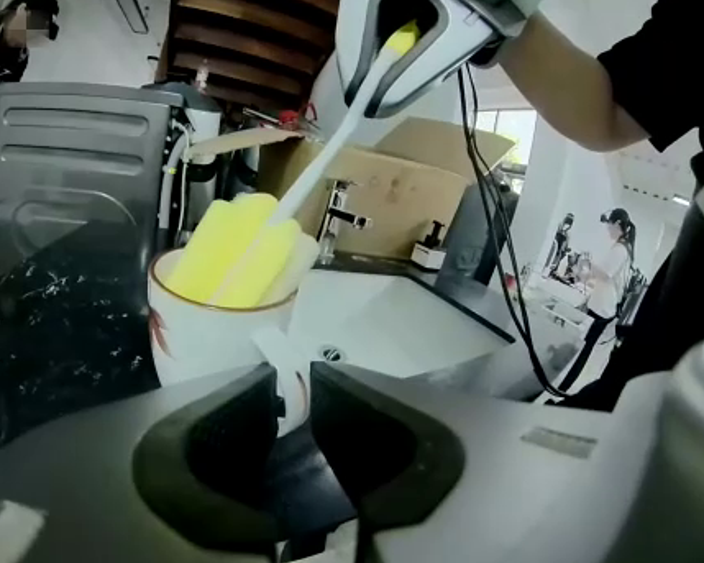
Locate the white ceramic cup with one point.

x=210, y=334

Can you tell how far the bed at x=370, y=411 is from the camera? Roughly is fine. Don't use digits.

No bed in this image

